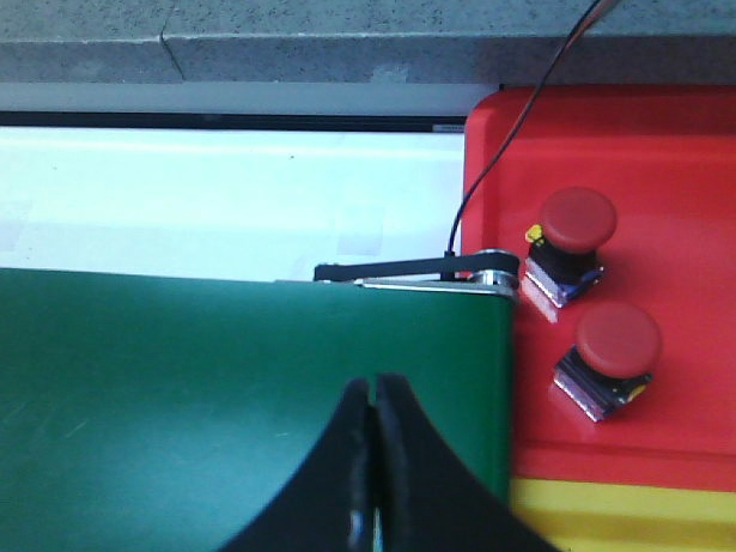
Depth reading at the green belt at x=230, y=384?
11.6 inches

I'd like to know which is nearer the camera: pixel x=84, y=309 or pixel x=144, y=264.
pixel x=84, y=309

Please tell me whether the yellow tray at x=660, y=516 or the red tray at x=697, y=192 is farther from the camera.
the red tray

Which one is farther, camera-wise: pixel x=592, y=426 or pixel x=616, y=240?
pixel x=616, y=240

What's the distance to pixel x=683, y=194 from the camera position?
15.2 inches

